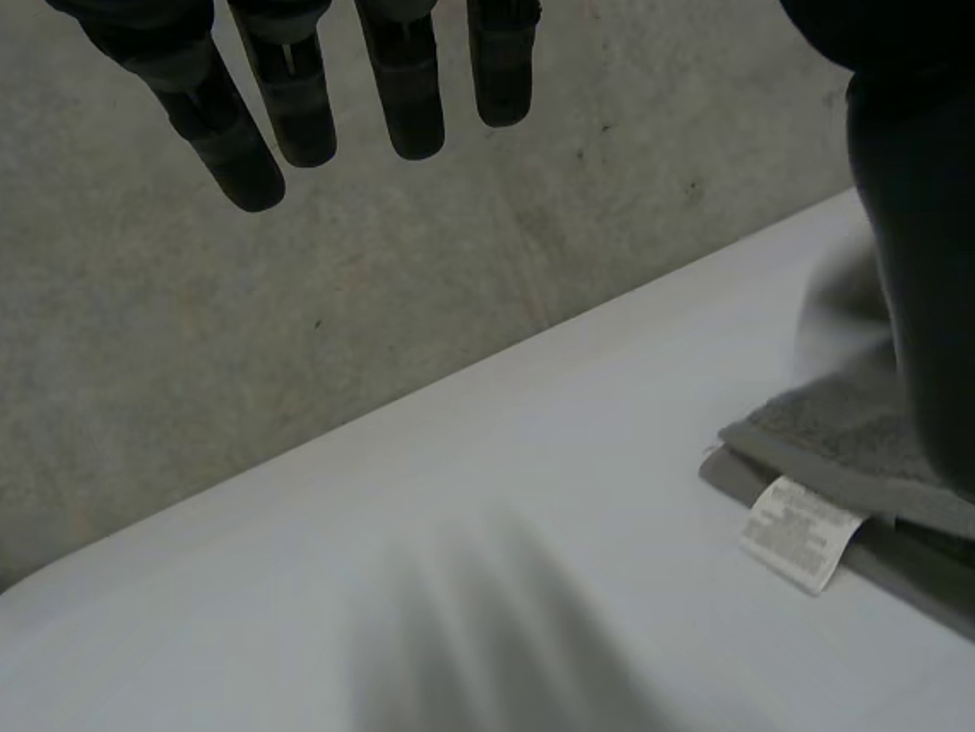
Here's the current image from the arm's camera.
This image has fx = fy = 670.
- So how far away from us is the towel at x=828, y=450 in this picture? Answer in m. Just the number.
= 0.293
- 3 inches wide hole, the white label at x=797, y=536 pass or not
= Yes
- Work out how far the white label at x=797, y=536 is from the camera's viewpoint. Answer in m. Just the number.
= 0.273
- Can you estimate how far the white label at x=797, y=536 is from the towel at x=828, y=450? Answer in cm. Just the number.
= 4.4
